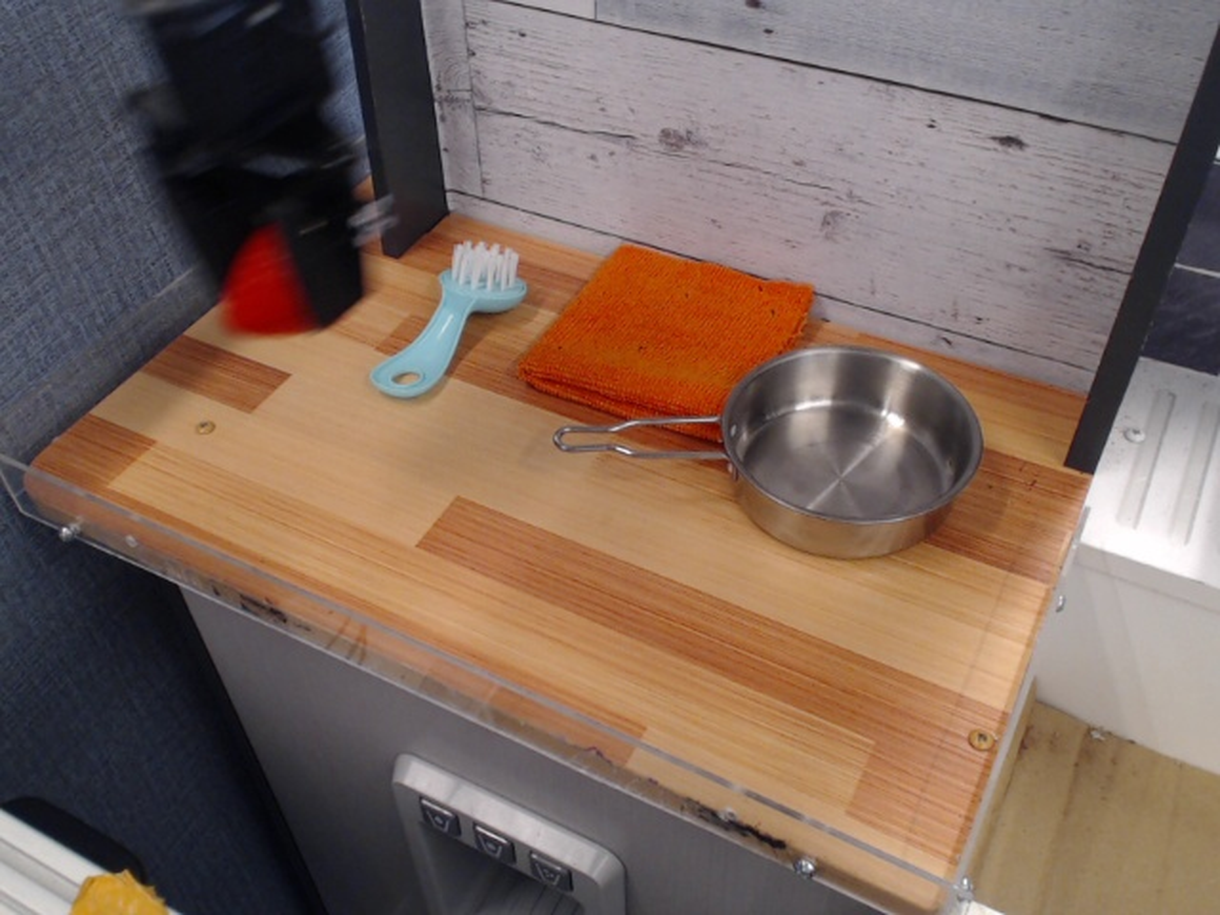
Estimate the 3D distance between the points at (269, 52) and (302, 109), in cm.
2.0
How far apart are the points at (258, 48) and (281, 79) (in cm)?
1.2
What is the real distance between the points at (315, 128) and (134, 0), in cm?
5.8
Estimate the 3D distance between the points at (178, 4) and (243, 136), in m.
0.042
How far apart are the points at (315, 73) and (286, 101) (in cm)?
1.4
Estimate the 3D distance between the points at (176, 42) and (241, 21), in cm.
2.0
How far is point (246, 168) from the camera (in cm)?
37.6
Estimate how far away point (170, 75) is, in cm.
34.8
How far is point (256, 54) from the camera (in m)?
0.343
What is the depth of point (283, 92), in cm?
35.5
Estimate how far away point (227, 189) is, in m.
0.383
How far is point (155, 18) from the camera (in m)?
0.321
